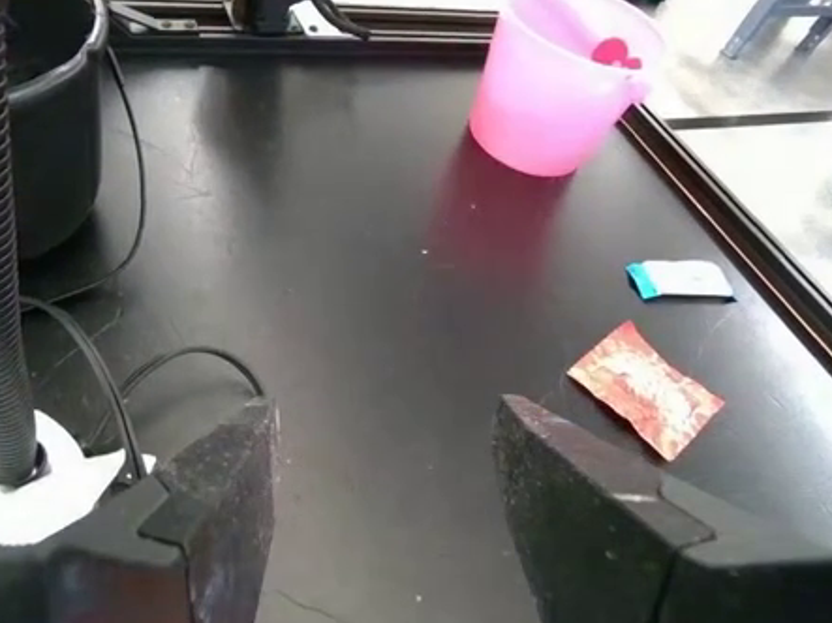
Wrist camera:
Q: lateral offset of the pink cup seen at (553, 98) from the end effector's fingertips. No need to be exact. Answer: 16 cm right, approximately.
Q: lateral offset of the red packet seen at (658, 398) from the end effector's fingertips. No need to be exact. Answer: 21 cm right, approximately.
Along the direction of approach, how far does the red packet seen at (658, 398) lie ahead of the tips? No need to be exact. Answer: Roughly 27 cm ahead of the tips.
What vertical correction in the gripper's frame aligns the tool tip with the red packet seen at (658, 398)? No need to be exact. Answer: Move 14 cm down.
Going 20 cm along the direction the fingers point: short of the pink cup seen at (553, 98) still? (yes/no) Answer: yes
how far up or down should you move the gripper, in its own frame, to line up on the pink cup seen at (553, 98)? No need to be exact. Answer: It's 5 cm up in the gripper's frame.
